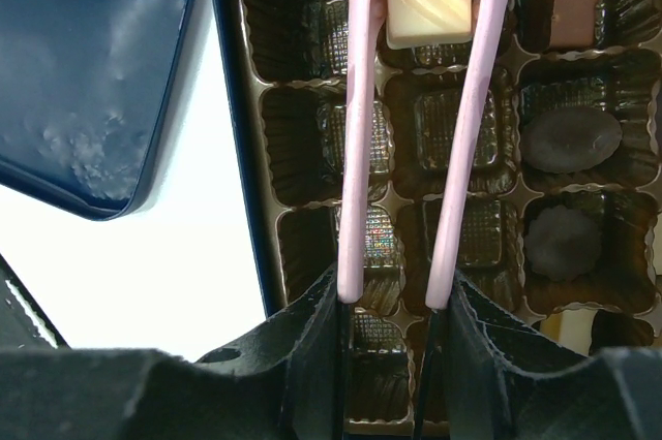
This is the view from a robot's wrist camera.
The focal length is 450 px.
Q1. In the camera view, does sliding the chocolate at (570, 139) toward the blue lid at (73, 31) mean moving it right or left?
A1. left

Q2. Suppose the image were accidentally flipped horizontally. Would the chocolate at (570, 139) then show up to the right or left of the blue lid at (73, 31)?
A2. left

